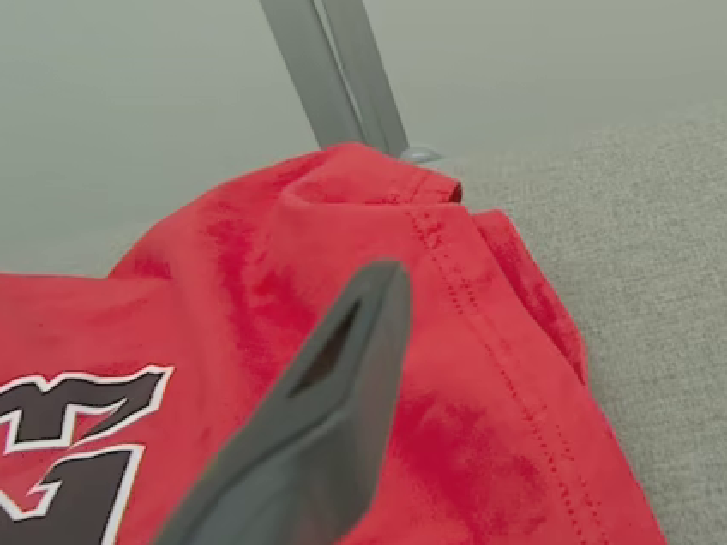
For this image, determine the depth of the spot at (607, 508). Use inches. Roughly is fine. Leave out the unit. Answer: 7
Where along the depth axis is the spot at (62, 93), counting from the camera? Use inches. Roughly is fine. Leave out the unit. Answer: 29
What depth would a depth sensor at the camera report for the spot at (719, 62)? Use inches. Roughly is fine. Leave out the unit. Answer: 25
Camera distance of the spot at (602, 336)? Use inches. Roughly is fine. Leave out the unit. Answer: 10
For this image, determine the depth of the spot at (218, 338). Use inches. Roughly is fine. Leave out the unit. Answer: 11
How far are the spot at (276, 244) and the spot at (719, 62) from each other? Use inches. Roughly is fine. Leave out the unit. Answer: 19
